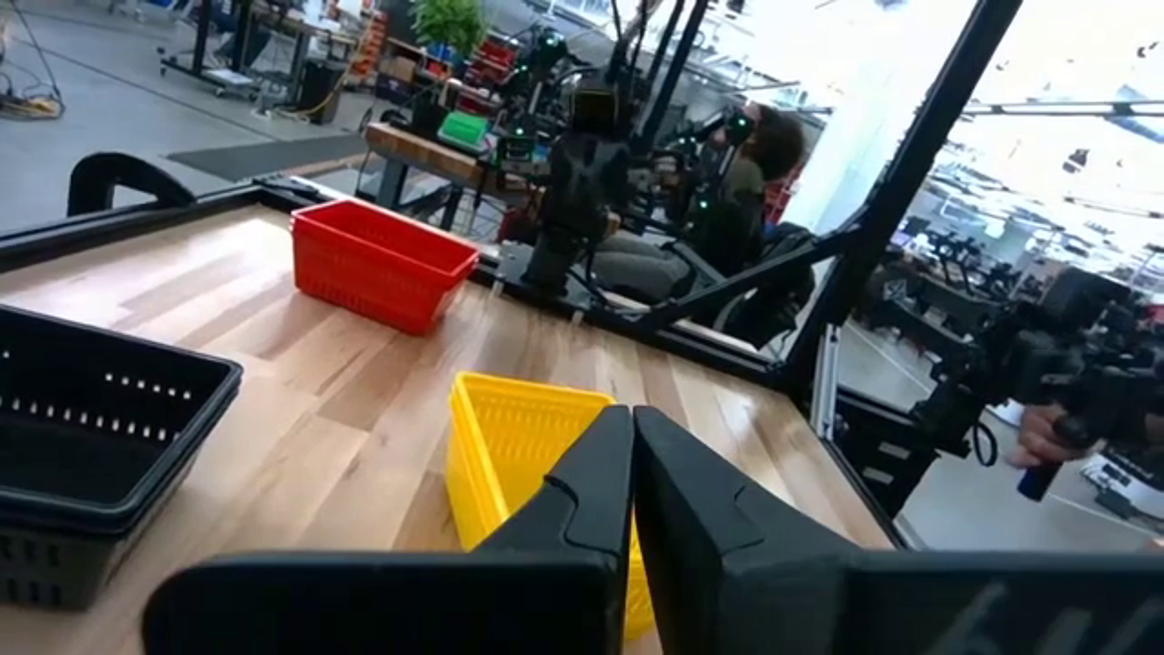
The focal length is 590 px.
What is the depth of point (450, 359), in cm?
54.8
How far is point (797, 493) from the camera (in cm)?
56.5
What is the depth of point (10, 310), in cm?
27.7
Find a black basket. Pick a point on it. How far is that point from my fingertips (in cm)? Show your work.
Where the fingertips would meet: at (640, 435), depth ≈ 11.0 cm
Black basket: at (115, 401), depth ≈ 29.7 cm
Forward = object depth - fingertip depth = 29.7 - 11.0 = 18.7 cm
Right of the fingertips ≈ -25.0 cm
Down from the fingertips ≈ 1.6 cm
Distance = √(forward² + right² + down²) = √(18.7² + (-25.0)² + 1.6²) = 31.3 cm
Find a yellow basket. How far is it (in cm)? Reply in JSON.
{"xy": [519, 419], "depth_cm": 38.9}
